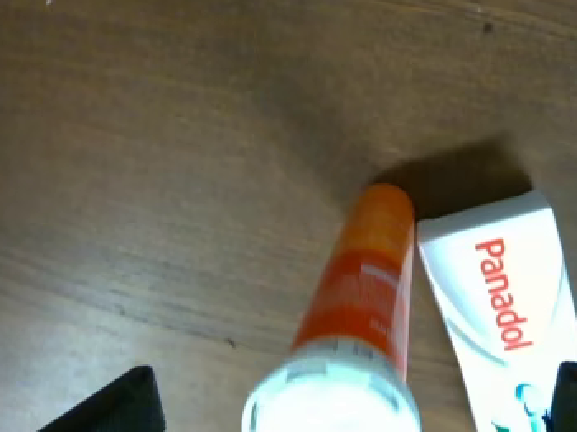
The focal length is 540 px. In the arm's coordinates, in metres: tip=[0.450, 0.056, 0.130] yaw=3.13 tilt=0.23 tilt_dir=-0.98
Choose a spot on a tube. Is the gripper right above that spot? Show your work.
Tube: pixel (358, 317)
Spot straight below the gripper: (355, 391)
Gap right in the image ~ -0.002 m
Gap up in the image ~ 0.005 m
Image right, in the arm's axes = (cos(yaw), sin(yaw)) = (cos(3.13), sin(3.13)) = (-1.000, 0.012)
Image up, in the arm's axes = (-sin(yaw), cos(yaw)) = (-0.012, -1.000)
Move = gap right * image right + gap up * image up = -0.002 * (-1.000, 0.012) + 0.005 * (-0.012, -1.000) = (0.002, -0.005) m
Target = tip + move = (0.450, 0.056) + (0.002, -0.005) = (0.452, 0.051) m
Distance to move = sqrt(0.002**2 + (-0.005)**2) = 0.005 m
Lined up (within 0.02 m)? 0.005 < 0.02, so yes
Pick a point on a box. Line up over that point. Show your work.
Box: pixel (506, 325)
Spot straight below the gripper: (355, 391)
Gap right in the image ~ 0.043 m
Gap up in the image ~ -0.042 m (measured in the arm's xy plane; from this camera angle, the point appears above the landing spot)
Image right, in the arm's axes = (cos(yaw), sin(yaw)) = (cos(3.13), sin(3.13)) = (-1.000, 0.012)
Image up, in the arm's axes = (-sin(yaw), cos(yaw)) = (-0.012, -1.000)
Move = gap right * image right + gap up * image up = 0.043 * (-1.000, 0.012) + (-0.042) * (-0.012, -1.000) = (-0.042, 0.043) m
Target = tip + move = (0.450, 0.056) + (-0.042, 0.043) = (0.408, 0.099) m
Distance to move = sqrt((-0.042)**2 + 0.043**2) = 0.060 m
Lined up already (within 0.02 m)? 0.060 >= 0.02, so no
